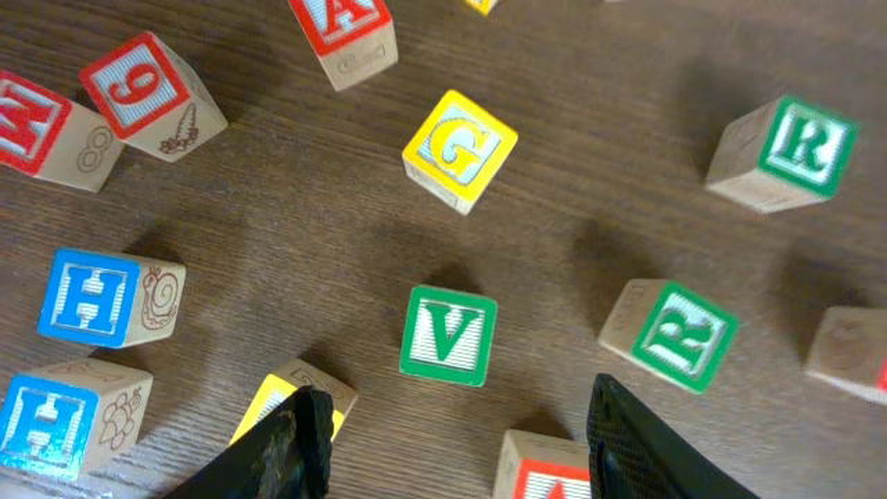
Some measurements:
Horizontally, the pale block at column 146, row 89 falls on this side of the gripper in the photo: left
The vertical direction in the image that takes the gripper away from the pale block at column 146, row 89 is down.
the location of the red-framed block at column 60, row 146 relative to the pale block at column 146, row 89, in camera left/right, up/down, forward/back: 3.1cm to the left, 2.0cm down and 0.0cm back
